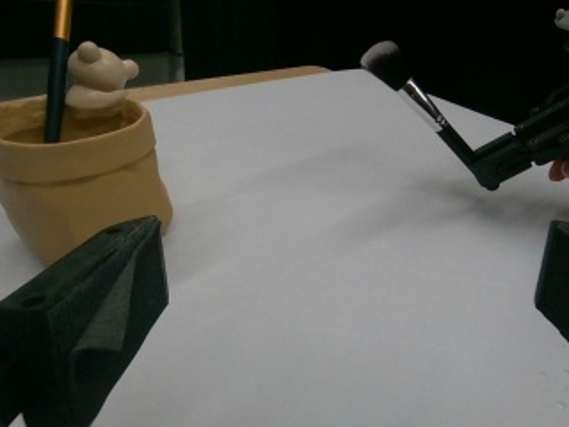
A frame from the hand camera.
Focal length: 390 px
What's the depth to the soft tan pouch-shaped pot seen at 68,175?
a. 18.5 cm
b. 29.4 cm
a. 18.5 cm
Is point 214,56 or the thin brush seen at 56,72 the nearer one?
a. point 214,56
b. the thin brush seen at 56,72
b. the thin brush seen at 56,72
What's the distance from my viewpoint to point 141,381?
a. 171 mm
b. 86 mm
a. 171 mm
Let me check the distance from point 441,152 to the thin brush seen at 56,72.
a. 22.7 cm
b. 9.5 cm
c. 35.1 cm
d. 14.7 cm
c. 35.1 cm
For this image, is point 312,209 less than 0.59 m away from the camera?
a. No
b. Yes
b. Yes
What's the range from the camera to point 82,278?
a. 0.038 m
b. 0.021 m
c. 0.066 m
c. 0.066 m
